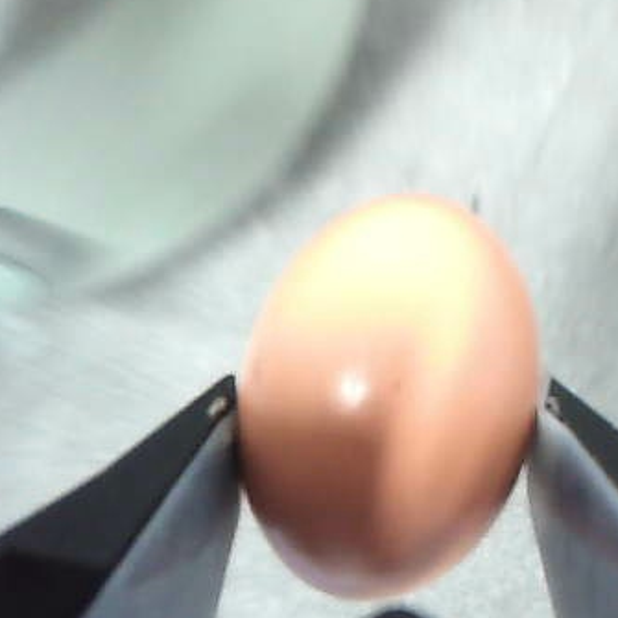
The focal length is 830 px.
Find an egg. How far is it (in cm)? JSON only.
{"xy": [384, 414], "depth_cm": 10.0}
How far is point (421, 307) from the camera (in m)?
0.107
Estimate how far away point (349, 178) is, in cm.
29.1
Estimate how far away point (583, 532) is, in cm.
10.1
